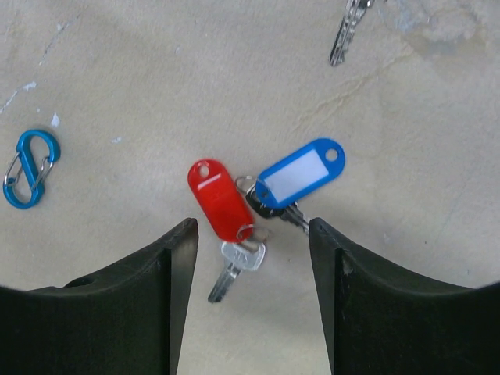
### After img = np.flipud(img), which side of the blue clip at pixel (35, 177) is the blue-tagged key at pixel (316, 163) on, right or left?
right

### Seen from the reverse side of a transparent slide of this photo, which side of the blue clip is the blue-tagged key at pixel (316, 163) on: left or right?
left

